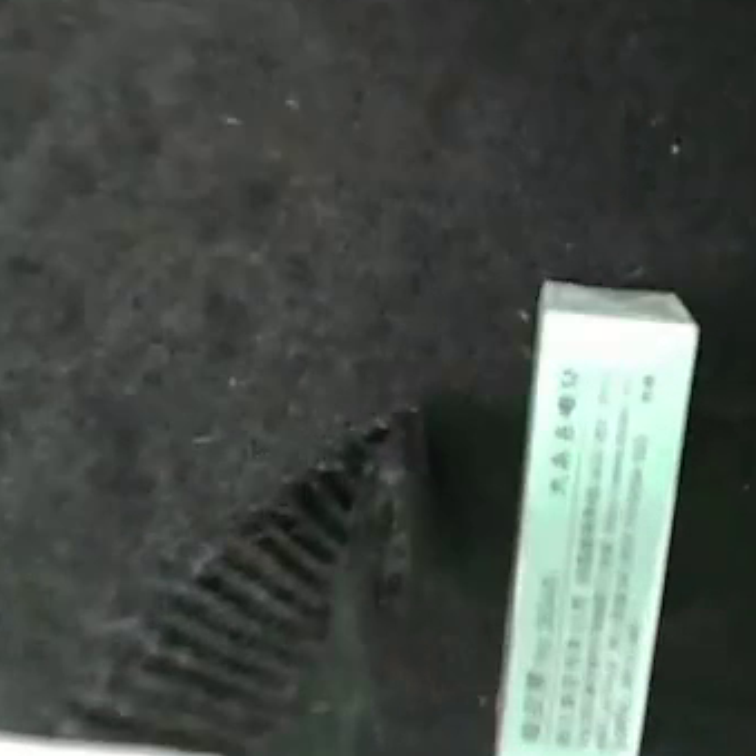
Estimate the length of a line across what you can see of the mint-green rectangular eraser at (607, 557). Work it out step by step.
Actual size ≈ 1.7 cm
Endpoints: (515, 548), (666, 564)
Size in pixels = √((666 − 515)² + (564 − 548)²) = 152 px
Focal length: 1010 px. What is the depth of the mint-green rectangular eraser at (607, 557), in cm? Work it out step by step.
Distance from the camera = focal length × actual size / size in pixels = 1010 × 1.7 / 152 = 11.3 cm
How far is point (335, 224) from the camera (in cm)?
12.7
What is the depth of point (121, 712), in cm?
8.9
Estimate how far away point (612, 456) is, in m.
0.11
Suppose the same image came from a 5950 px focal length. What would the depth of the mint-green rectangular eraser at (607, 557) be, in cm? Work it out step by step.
Distance from the camera = focal length × actual size / size in pixels = 5950 × 1.7 / 152 = 66.5 cm
